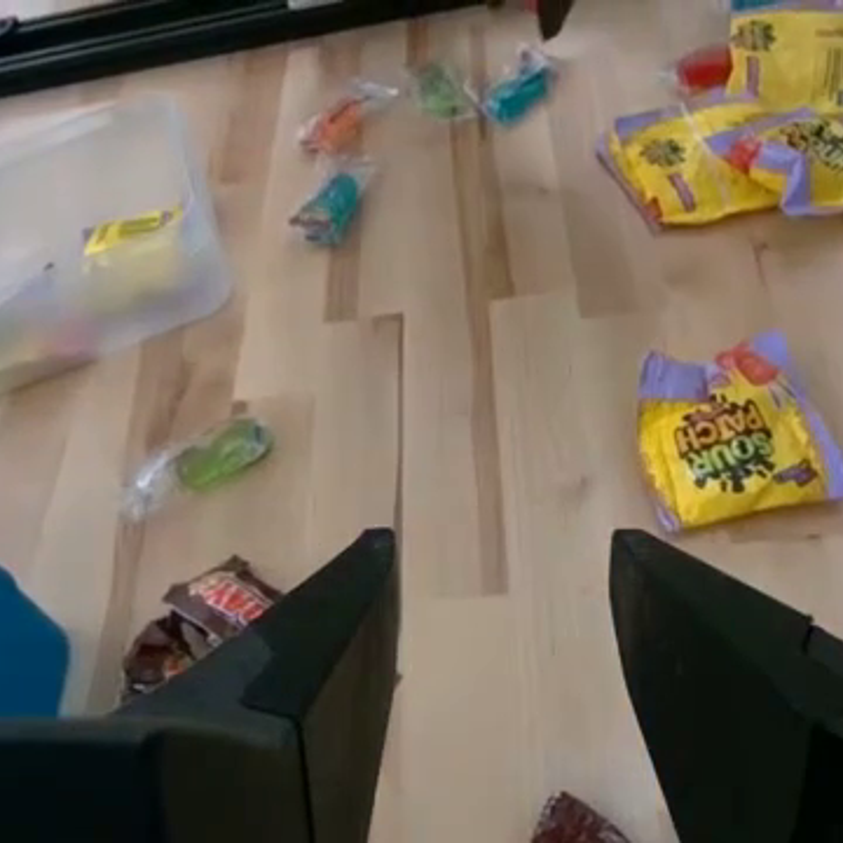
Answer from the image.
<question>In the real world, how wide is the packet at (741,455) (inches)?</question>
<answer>For the packet at (741,455), the width is 2.8 in.</answer>
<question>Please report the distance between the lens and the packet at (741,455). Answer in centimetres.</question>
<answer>In this image, the depth of the packet at (741,455) is roughly 29.5 cm.</answer>
